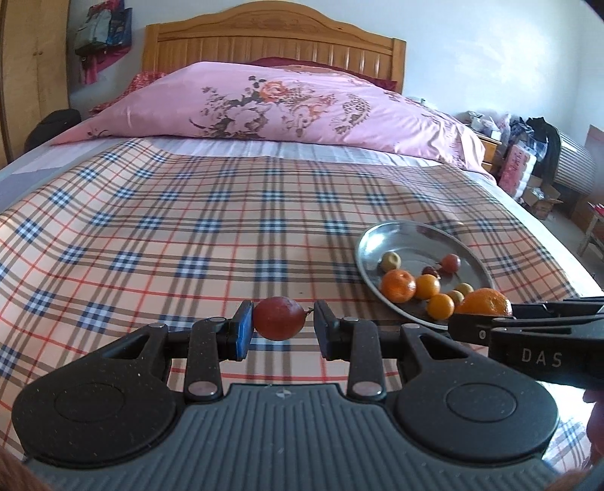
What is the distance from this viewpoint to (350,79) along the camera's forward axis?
127.5cm

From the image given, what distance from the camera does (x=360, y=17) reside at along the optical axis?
1543 mm

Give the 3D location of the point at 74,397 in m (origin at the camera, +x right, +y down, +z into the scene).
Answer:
(-0.051, 0.038, 0.045)

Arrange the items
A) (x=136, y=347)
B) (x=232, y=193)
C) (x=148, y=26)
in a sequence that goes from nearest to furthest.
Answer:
1. (x=136, y=347)
2. (x=232, y=193)
3. (x=148, y=26)

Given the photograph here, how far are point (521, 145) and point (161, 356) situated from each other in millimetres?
2762

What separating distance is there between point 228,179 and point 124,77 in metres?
2.003

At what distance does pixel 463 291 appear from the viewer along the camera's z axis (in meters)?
0.311

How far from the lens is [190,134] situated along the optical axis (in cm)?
80.7

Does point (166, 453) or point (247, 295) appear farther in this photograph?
point (247, 295)

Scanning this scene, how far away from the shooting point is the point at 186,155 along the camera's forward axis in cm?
71.9

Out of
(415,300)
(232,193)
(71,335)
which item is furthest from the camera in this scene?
(232,193)

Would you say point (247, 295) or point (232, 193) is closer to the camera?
point (247, 295)

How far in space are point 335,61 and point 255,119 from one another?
1357 millimetres

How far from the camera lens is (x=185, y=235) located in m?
0.397

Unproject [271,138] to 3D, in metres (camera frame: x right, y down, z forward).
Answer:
(-0.051, -0.311, 0.833)

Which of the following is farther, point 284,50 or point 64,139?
point 284,50

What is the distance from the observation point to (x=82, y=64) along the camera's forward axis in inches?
59.14

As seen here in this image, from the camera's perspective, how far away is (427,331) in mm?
85

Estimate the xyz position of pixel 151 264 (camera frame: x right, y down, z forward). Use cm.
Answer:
(-18.0, 3.4, 33.9)

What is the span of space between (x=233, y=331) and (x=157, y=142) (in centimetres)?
85.8

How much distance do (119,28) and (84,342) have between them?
91.46 inches

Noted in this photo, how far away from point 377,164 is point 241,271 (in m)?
0.582

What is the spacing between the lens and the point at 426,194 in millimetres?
538
